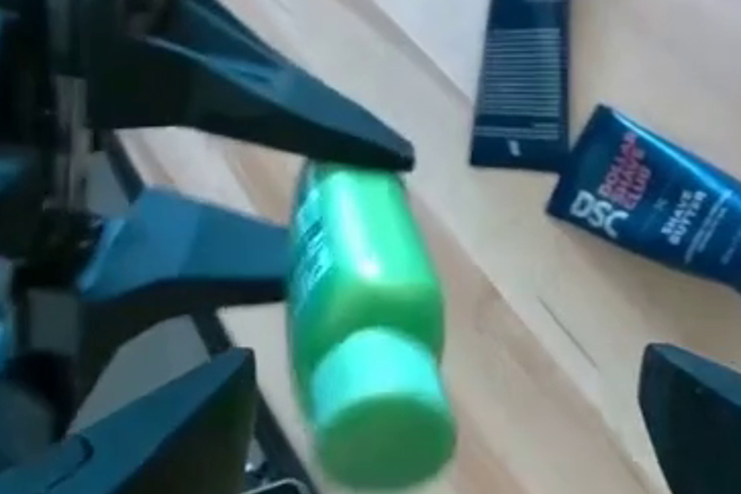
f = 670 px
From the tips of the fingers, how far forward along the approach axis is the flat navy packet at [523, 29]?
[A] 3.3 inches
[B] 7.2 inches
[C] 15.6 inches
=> B
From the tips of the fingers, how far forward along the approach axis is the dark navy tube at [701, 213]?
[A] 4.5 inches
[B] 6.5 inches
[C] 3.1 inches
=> A
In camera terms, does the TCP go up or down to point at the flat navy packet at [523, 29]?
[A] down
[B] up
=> B
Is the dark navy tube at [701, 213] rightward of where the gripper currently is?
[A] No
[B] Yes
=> B
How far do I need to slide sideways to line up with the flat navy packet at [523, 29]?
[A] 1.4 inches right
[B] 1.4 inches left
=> A
